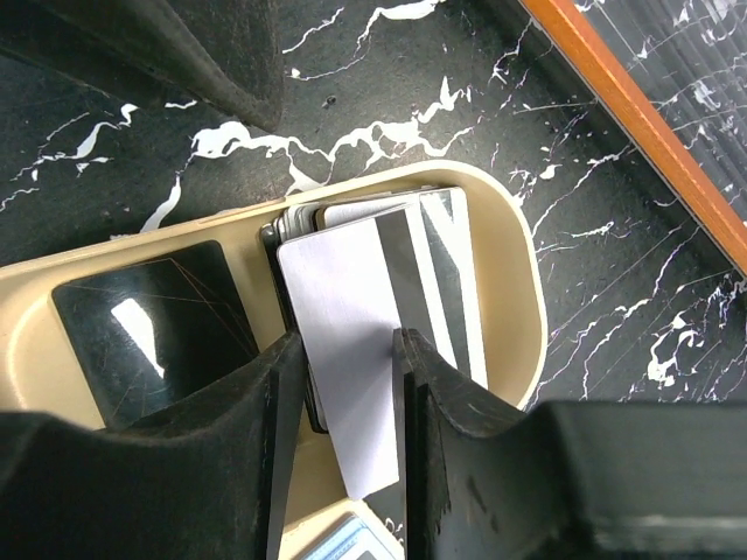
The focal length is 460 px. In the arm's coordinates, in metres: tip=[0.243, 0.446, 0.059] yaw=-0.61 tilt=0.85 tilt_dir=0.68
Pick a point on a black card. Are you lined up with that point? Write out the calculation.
Black card: pixel (156, 327)
Where the gripper would land if lowered straight down: (347, 334)
Gap right in the picture ≈ -0.060 m
Gap up in the picture ≈ 0.002 m
Picture right, in the arm's axes = (cos(yaw), sin(yaw)) = (cos(-0.61), sin(-0.61)) = (0.820, -0.573)
Picture up, in the arm's axes = (-sin(yaw), cos(yaw)) = (0.573, 0.820)
Move = gap right × picture right + gap up × picture up = -0.060 × (0.820, -0.573) + 0.002 × (0.573, 0.820) = (-0.048, 0.036) m
New position = tip + move = (0.243, 0.446) + (-0.048, 0.036) = (0.195, 0.482) m
Distance to move = √((-0.048)² + 0.036²) = 0.060 m
Lined up (within 0.02 m)? 0.060 ≥ 0.02, so no
